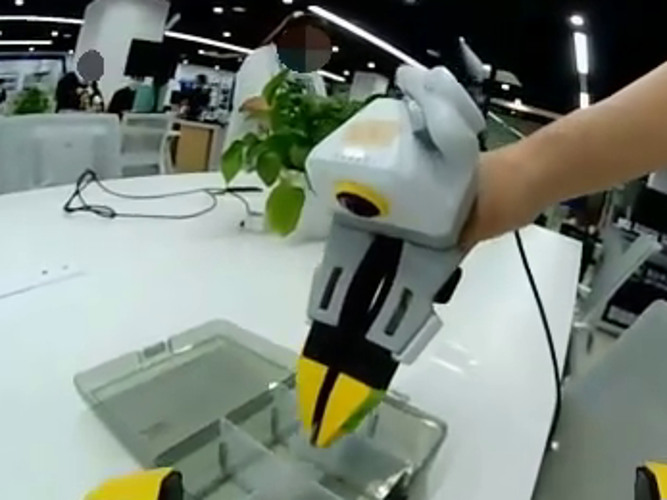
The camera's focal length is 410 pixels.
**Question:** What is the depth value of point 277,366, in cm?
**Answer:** roughly 32.7 cm

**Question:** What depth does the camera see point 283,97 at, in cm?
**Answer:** roughly 73.3 cm

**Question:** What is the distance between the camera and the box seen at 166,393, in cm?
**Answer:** roughly 27.3 cm

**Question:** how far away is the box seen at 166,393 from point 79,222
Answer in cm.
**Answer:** roughly 56.9 cm

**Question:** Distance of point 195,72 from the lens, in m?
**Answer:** roughly 5.254 m

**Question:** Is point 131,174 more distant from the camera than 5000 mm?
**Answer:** no

